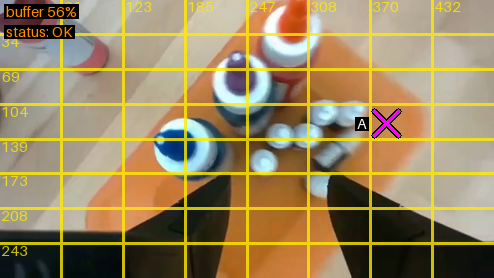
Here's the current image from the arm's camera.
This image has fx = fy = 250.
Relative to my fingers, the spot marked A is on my right.
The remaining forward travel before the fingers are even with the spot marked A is 11.2 cm.
